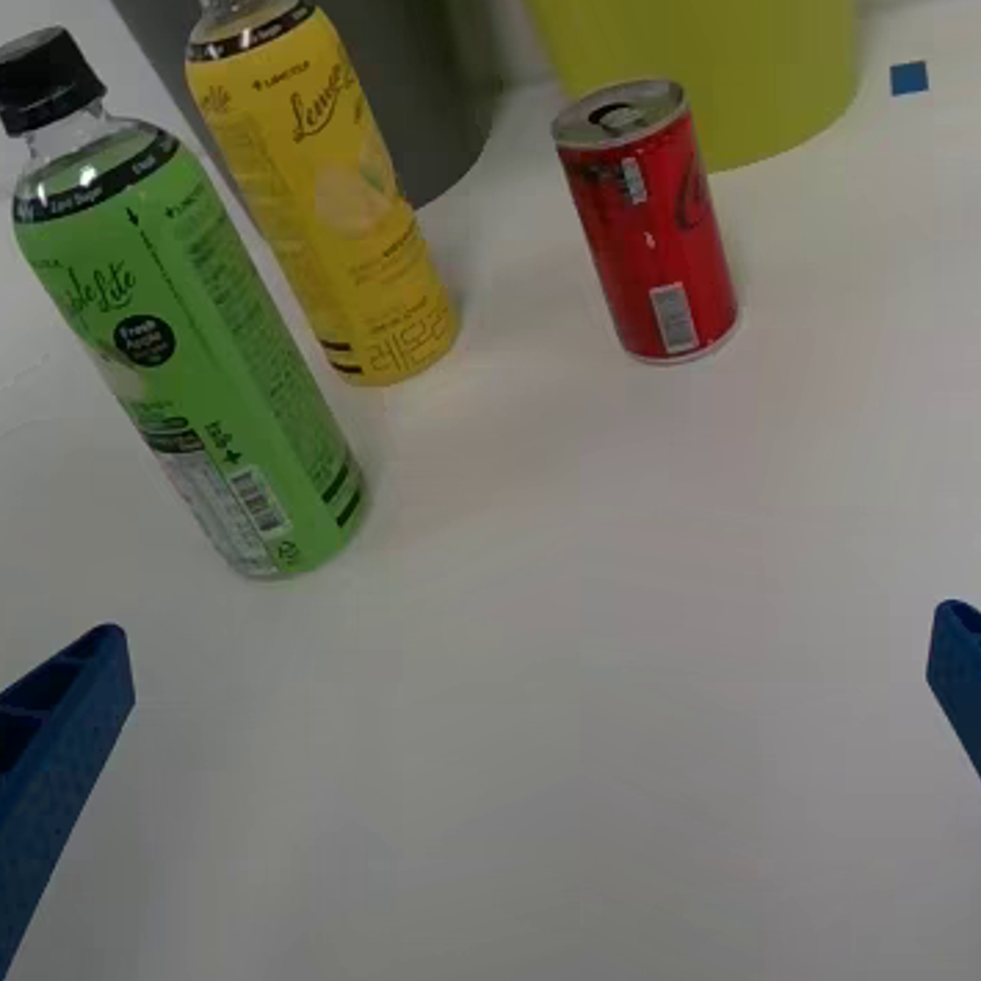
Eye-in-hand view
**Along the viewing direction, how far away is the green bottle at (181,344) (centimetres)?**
Depth: 35.0 centimetres.

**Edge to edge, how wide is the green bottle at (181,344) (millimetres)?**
Approximately 59 millimetres.

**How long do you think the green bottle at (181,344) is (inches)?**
8.2 inches end to end.

